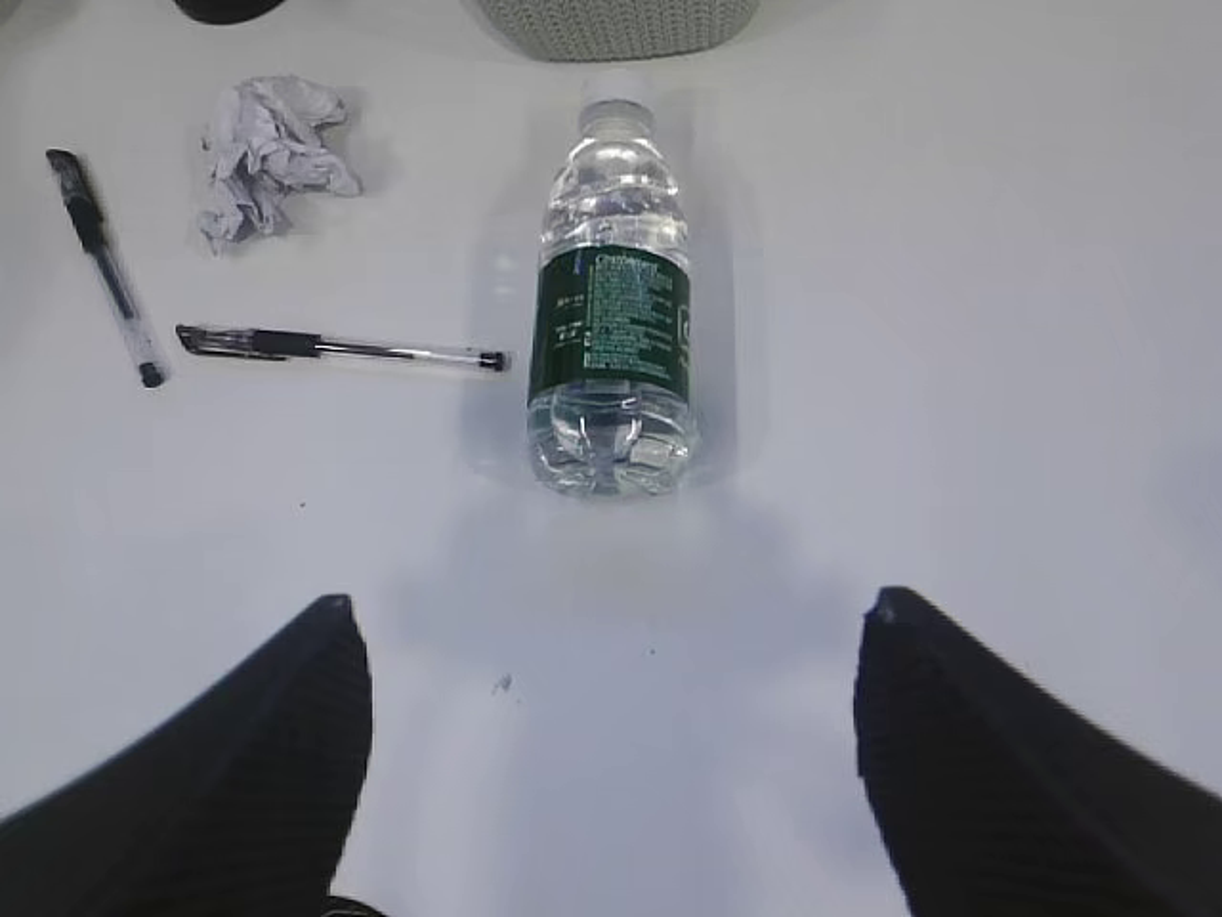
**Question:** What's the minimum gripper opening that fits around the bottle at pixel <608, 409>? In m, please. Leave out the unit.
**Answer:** 0.056

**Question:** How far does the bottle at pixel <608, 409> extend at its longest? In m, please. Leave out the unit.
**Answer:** 0.175

